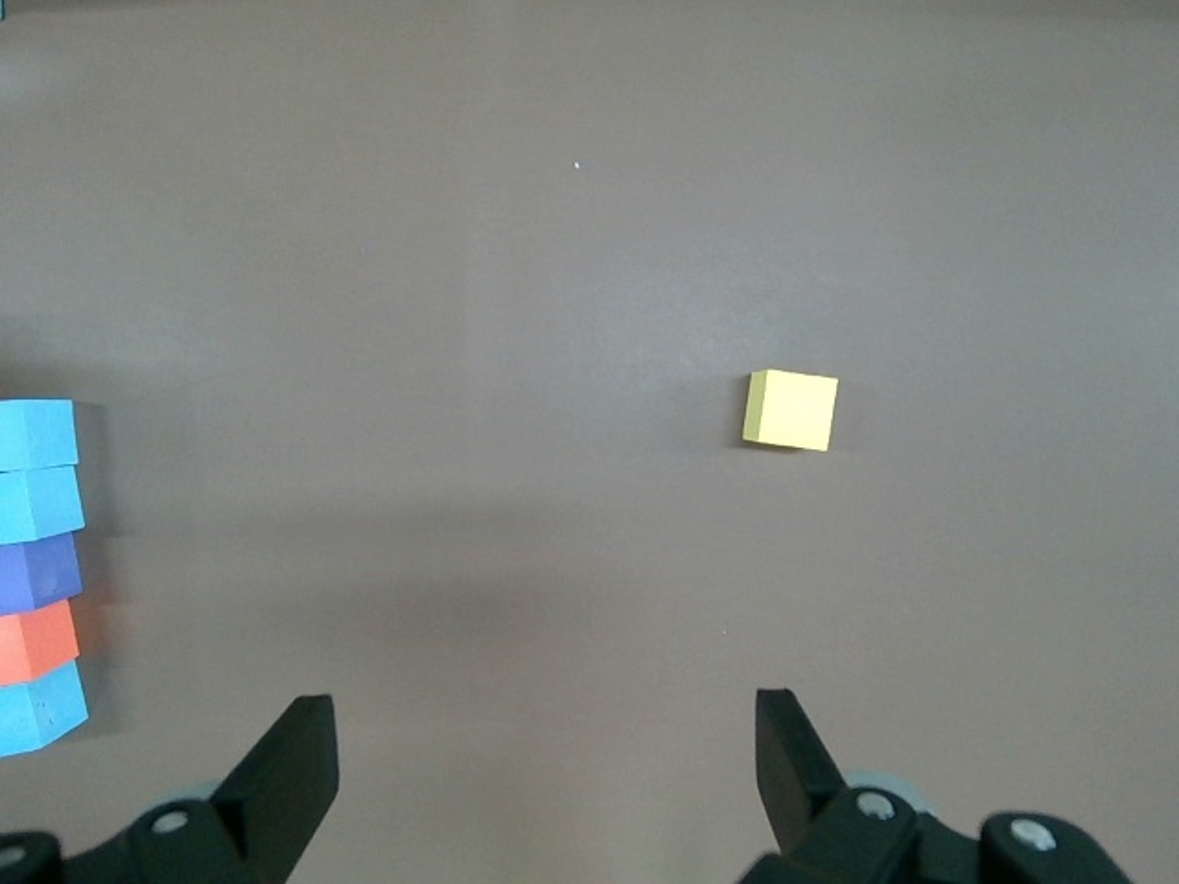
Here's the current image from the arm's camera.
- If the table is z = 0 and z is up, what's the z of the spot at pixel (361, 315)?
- Its height is 0.0 cm.
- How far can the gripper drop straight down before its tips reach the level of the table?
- The tips are 49.5 cm up.
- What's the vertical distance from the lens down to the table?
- It's 65.4 cm up.
